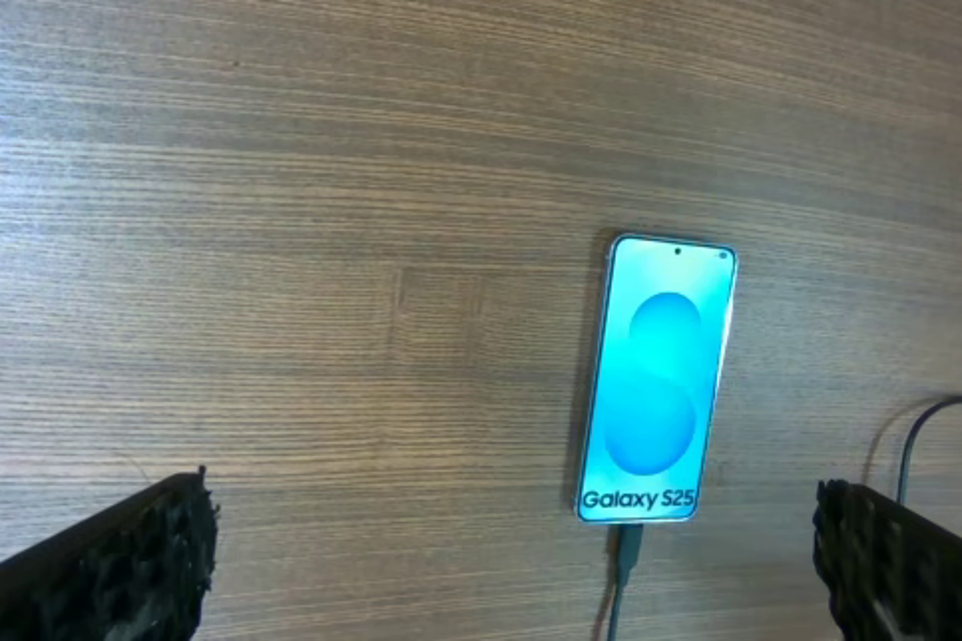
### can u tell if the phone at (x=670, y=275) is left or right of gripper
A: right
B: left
A

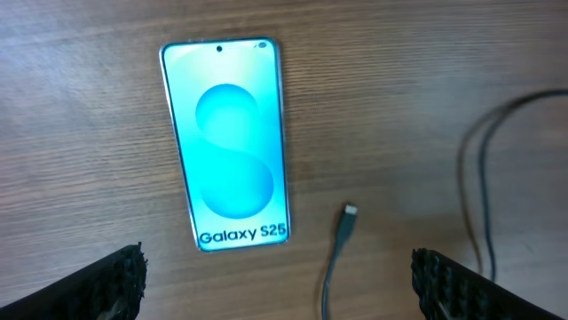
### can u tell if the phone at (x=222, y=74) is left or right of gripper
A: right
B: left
B

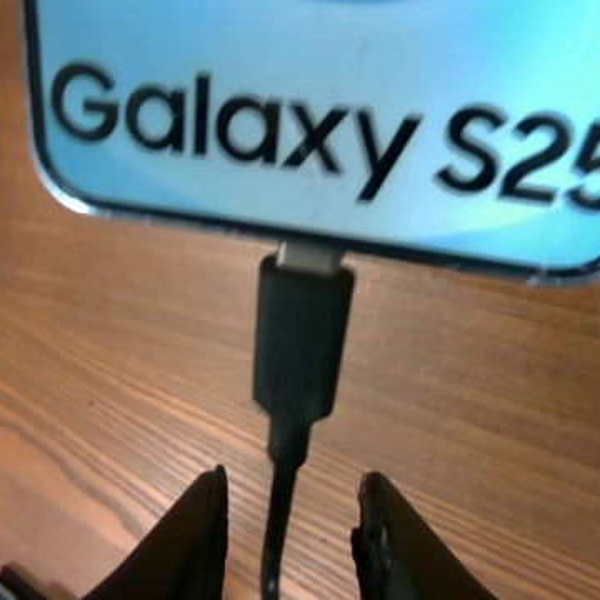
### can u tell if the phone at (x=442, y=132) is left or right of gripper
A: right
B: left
A

